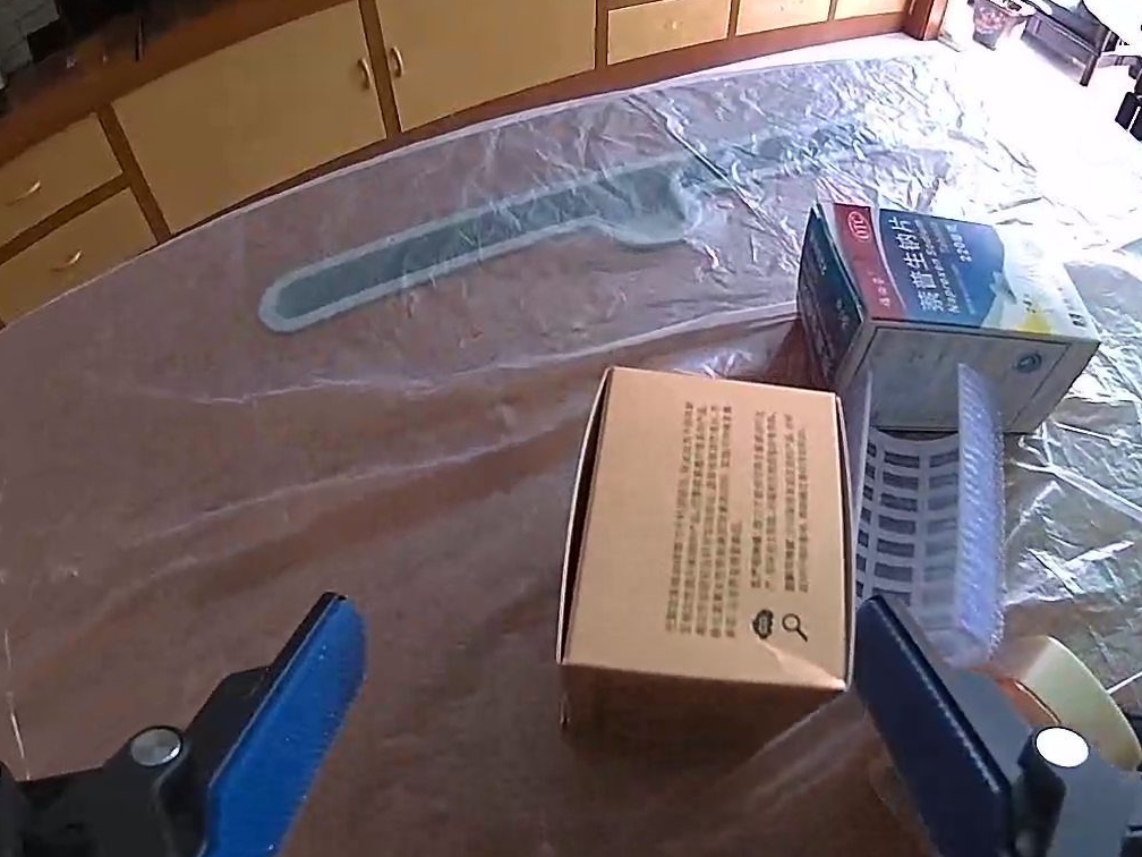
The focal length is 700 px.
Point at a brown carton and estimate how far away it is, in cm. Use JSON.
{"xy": [706, 550], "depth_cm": 10.9}
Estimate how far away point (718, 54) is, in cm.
179.8
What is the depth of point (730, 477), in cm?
11.6
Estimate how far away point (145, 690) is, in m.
0.14
